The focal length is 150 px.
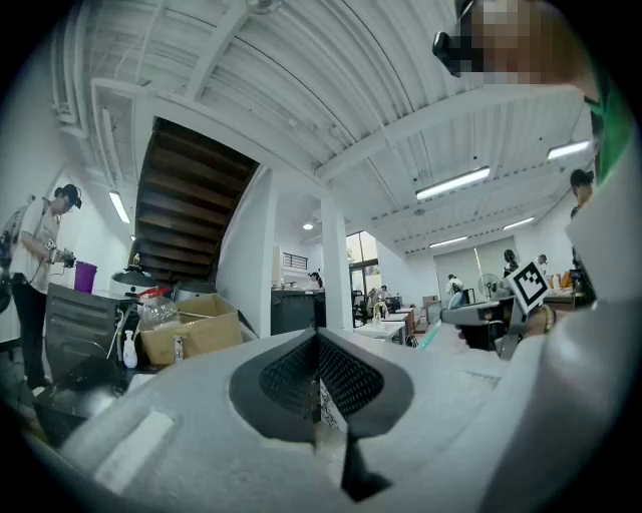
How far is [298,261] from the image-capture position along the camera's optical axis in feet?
23.252

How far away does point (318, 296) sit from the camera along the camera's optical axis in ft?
6.429

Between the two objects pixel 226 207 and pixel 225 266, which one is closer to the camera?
pixel 226 207

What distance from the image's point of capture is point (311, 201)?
17.417 feet

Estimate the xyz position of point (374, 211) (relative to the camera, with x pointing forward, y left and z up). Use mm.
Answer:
(3065, -1194, 899)

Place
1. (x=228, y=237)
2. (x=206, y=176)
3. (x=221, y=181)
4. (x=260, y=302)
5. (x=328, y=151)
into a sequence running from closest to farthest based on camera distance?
(x=260, y=302) < (x=206, y=176) < (x=221, y=181) < (x=328, y=151) < (x=228, y=237)

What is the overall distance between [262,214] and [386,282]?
600.0 cm

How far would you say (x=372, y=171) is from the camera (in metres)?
2.014

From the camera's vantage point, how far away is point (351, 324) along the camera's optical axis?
169.7cm

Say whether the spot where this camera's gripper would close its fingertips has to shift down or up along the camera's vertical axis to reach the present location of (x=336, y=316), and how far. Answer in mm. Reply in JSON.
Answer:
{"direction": "down", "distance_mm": 670}

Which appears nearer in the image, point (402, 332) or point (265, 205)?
point (265, 205)

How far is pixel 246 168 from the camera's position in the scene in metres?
1.605

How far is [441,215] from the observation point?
3170mm

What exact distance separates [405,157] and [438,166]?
2.098 feet

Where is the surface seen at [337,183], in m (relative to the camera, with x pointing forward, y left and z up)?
(2.250, -0.296, 1.106)

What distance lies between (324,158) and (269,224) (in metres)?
1.196

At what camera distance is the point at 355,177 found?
7.000ft

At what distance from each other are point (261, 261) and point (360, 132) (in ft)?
5.884

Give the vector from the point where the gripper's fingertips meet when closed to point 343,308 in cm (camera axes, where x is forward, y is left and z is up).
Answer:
(154.7, -27.4, -56.8)

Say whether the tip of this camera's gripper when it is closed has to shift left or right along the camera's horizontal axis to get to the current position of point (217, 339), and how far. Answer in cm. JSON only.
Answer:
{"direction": "left", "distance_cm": 58.2}

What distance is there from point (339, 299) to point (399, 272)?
519.8 cm

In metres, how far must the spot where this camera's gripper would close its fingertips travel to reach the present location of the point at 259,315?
1.263

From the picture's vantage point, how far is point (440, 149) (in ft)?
4.877

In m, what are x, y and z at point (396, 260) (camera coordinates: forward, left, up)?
(5.995, -3.302, -0.263)

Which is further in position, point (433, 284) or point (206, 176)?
point (433, 284)

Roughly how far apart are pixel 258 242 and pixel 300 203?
434.4cm

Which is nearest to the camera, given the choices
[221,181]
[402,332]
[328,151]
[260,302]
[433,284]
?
[260,302]
